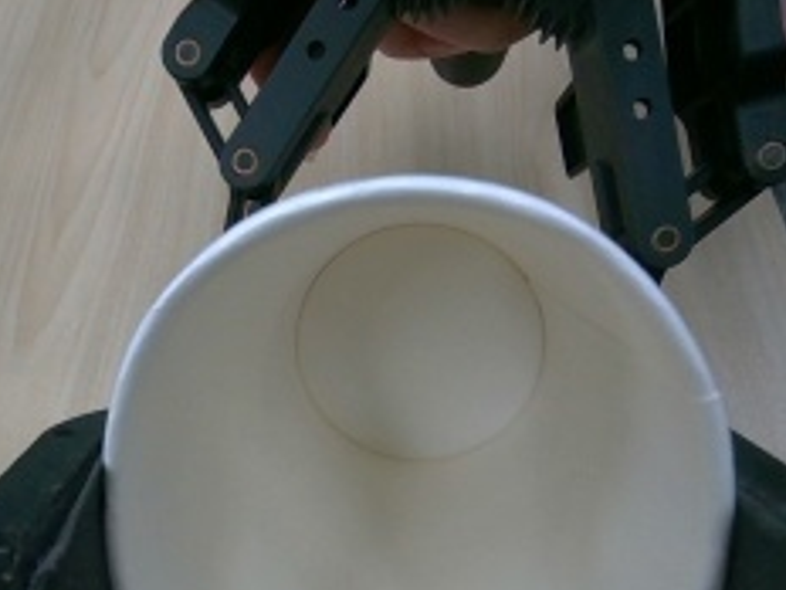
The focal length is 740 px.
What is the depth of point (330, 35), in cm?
13.1
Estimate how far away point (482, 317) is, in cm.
13.9
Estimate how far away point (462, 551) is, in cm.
11.7
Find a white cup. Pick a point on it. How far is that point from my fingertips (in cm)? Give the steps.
Where the fingertips would meet: pixel (381, 449), depth ≈ 11.4 cm
White cup: pixel (421, 452), depth ≈ 15.3 cm
Forward = object depth − fingertip depth = 15.3 − 11.4 = 3.9 cm
Right of the fingertips ≈ 1.2 cm
Down from the fingertips ≈ 0.3 cm
Total distance = √(forward² + right² + down²) = √(3.9² + 1.2² + 0.3²) = 4.1 cm
